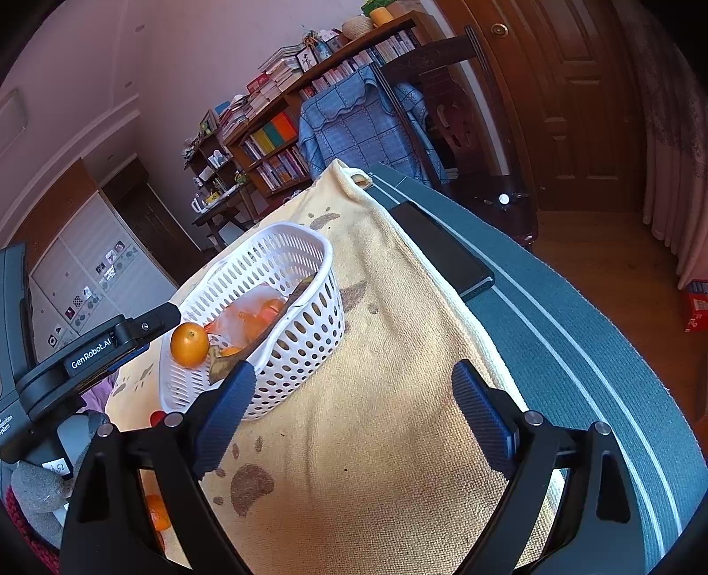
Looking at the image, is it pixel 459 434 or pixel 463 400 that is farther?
pixel 459 434

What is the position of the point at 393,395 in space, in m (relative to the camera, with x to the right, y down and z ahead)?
(0.025, 0.063, 0.153)

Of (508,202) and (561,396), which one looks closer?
(561,396)

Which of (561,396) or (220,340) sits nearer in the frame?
(561,396)

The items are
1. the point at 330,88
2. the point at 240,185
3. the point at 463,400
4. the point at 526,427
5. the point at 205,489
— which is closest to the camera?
the point at 526,427

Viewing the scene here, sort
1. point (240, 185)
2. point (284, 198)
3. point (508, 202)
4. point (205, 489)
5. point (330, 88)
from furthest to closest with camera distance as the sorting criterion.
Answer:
point (240, 185) → point (284, 198) → point (330, 88) → point (508, 202) → point (205, 489)

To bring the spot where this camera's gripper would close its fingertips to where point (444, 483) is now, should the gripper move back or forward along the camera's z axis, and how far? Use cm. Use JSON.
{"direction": "back", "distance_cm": 2.6}

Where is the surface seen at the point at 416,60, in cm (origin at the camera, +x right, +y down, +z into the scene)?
(22.0, -76.8, 65.2)

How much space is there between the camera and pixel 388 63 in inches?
27.81

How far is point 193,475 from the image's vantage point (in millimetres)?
49

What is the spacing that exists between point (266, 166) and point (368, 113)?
3.758 ft

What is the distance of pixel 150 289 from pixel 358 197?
3713 millimetres

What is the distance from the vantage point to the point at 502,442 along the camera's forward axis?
62 millimetres

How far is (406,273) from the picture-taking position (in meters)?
0.211

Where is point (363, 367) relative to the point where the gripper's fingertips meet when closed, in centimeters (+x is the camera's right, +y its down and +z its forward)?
(0.8, 1.7, 5.3)

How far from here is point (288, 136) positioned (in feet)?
4.885

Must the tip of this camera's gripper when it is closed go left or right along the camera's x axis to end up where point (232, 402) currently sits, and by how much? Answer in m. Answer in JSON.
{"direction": "left", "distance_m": 0.045}

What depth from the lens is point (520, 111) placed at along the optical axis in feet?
2.753

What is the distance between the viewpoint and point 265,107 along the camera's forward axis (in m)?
1.262

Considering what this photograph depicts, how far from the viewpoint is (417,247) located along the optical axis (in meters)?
0.222

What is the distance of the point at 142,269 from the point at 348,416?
12.655ft

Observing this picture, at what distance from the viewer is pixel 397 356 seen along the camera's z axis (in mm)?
175

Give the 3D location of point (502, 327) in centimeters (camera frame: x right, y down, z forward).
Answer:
(9.6, 2.4, 15.3)

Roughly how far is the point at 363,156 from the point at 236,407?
3.797 feet

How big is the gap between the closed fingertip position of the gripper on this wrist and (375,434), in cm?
5.0

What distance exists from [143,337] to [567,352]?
0.257 metres

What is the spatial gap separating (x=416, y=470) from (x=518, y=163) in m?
0.976
